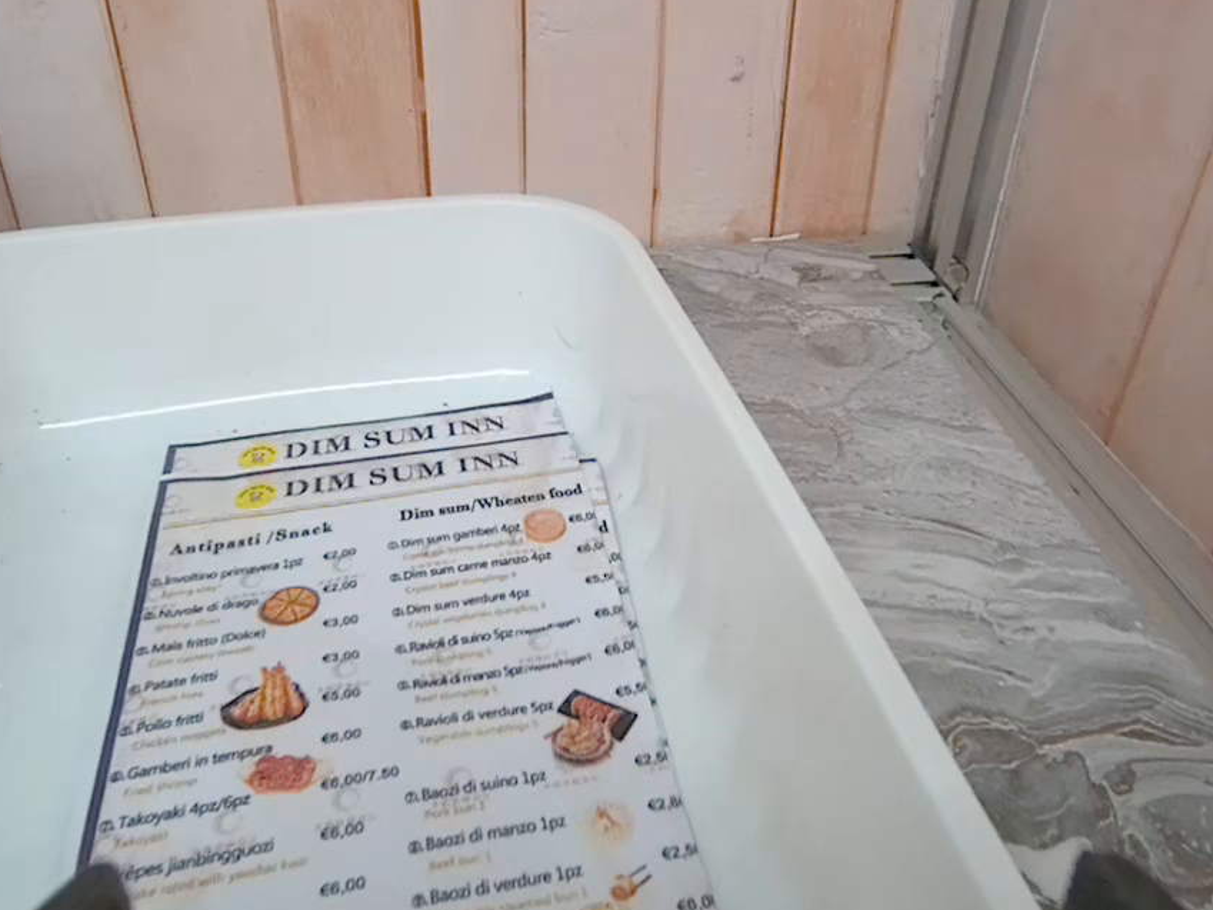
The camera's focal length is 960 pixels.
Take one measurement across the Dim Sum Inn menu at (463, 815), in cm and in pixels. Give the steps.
True size ≈ 14.2 cm
Edges: (88, 819), (682, 814)
Apparent size = √((682 - 88)² + (819 - 814)²) = 594 px
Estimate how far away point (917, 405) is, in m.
0.375
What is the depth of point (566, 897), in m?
0.212
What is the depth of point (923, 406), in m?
0.375
